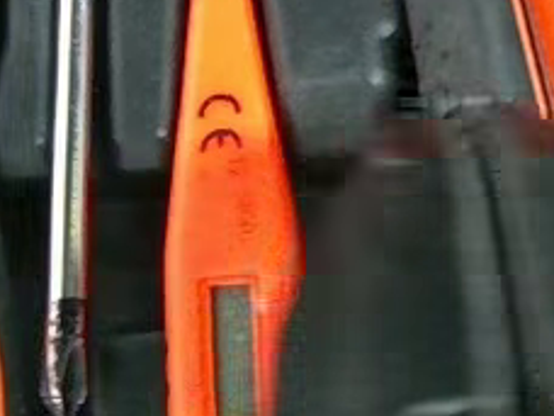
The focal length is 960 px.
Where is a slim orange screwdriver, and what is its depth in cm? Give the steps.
Position in the image: (234, 249)
Opposite edges: (168, 218), (295, 218)
Apparent span = 295 - 168 = 127 px
True span ≈ 1.6 cm
Distance = focal length × true span / apparent span = 960 × 1.6 / 127 = 12.1 cm
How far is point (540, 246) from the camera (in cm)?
6.8
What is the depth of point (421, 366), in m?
0.06
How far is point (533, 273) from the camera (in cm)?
6.6
